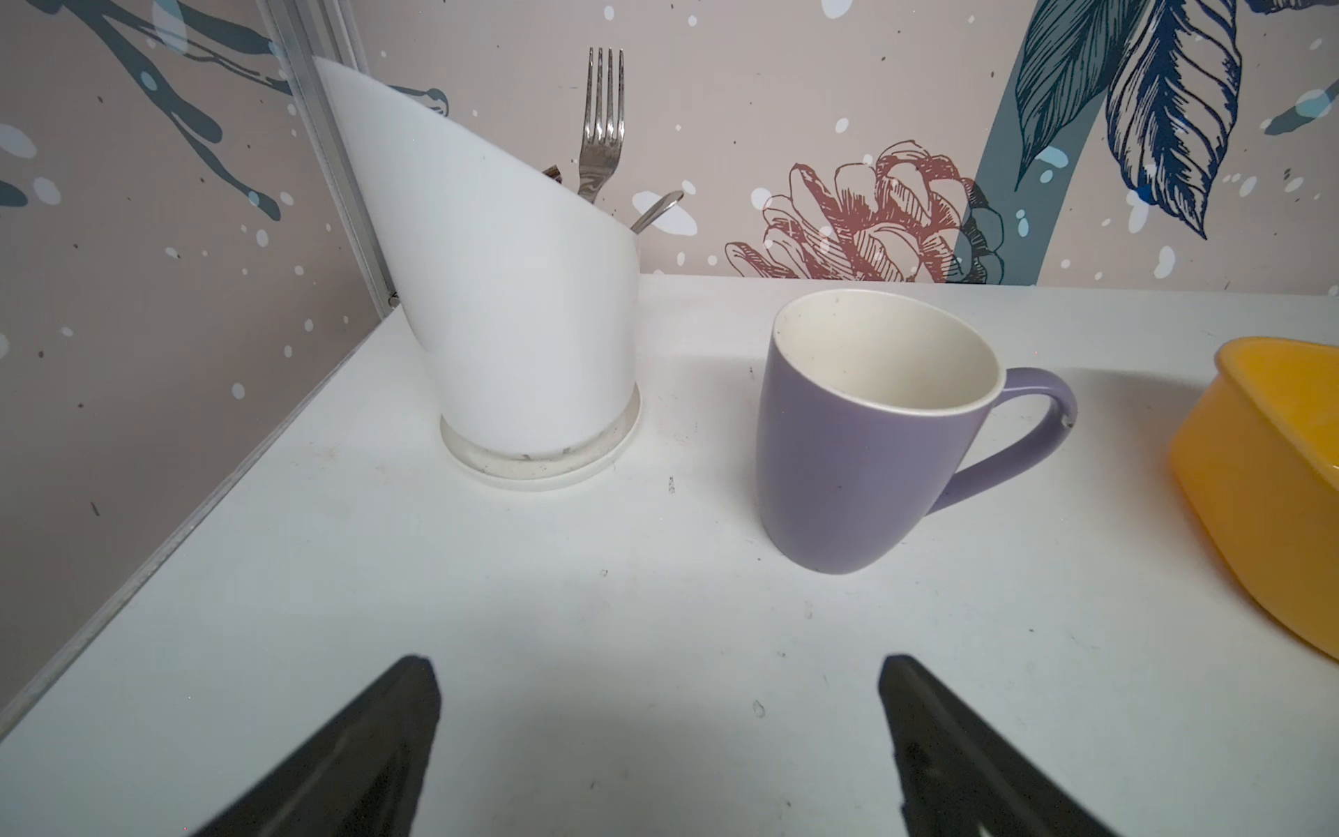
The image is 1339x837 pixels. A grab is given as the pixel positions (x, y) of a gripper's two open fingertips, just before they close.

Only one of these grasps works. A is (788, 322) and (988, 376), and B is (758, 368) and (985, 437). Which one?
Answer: B

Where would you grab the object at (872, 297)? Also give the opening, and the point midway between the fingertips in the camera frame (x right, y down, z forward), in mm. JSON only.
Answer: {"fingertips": [[755, 372], [986, 448]], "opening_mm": 90, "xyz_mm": [80, -1, 189]}

